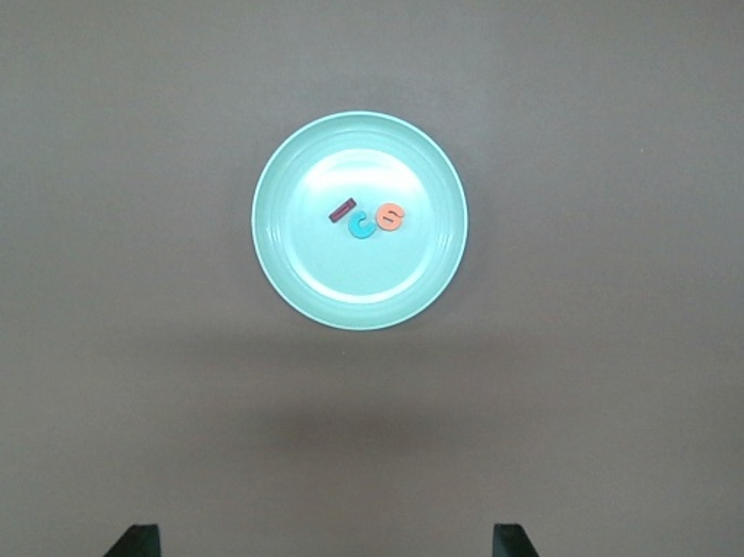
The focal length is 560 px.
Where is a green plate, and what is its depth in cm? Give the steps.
Pixel: (287, 274)
Edge pixels: (359, 112), (359, 329)
Apparent size = 329 - 112 = 217 px
Real size ≈ 19.6 cm
Depth = focal length * real size / apparent size = 560 * 19.6 / 217 = 50.6 cm
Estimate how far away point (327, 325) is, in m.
0.55
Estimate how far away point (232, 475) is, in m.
0.58
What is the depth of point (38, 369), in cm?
55.8
